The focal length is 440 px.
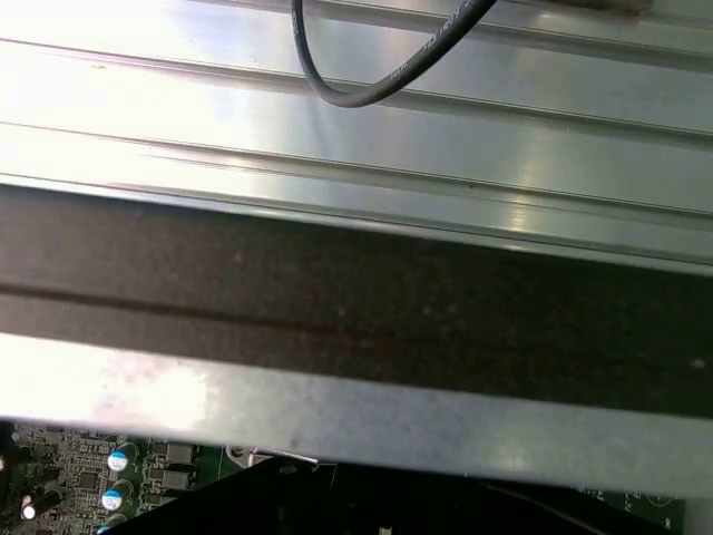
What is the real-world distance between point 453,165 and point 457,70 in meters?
0.048

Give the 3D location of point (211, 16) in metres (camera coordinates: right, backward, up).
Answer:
(-0.071, -0.216, 0.129)

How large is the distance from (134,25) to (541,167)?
217mm

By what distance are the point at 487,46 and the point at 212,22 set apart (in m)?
0.139

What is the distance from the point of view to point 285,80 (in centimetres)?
22.1

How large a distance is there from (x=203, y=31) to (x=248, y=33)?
0.89 inches

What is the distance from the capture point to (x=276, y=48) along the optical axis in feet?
0.715

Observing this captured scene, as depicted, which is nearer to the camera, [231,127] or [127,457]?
[127,457]

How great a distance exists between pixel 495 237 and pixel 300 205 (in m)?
0.101

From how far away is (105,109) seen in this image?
8.55 inches

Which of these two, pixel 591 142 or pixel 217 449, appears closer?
pixel 217 449

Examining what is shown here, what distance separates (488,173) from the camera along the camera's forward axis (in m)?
0.227

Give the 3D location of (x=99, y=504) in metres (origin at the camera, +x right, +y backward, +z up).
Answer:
(-0.106, -0.181, -0.095)

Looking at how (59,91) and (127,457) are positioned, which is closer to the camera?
(127,457)

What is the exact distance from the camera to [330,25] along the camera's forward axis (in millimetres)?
219

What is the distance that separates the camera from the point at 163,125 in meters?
0.219

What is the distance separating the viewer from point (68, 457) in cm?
18.2

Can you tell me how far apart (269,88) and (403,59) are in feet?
0.228

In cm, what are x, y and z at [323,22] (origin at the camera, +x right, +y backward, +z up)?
(-1.5, -21.9, 12.7)

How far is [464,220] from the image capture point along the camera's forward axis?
0.227 metres

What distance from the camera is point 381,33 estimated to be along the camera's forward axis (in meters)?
0.220
